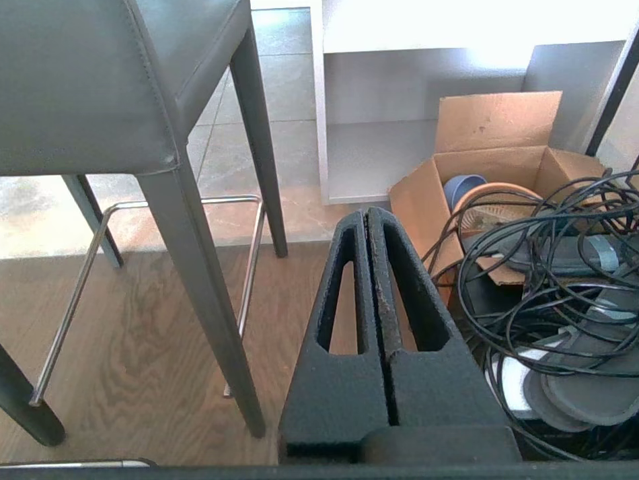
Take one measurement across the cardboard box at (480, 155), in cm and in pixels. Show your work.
Physical size: about 36.3 cm
Edge pixels: (389, 196), (552, 123)
Size in pixels = sqrt((552 - 389)^2 + (196 - 123)^2) = 179 px
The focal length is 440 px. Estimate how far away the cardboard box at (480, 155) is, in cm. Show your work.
Distance from the camera = focal length * physical size / size in pixels = 440 * 36.3 / 179 = 89.2 cm
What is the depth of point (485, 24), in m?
0.798
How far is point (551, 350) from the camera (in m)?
0.474
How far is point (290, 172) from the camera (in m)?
1.290
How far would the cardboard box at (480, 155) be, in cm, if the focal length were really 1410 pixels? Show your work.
Distance from the camera = focal length * physical size / size in pixels = 1410 * 36.3 / 179 = 285.9 cm
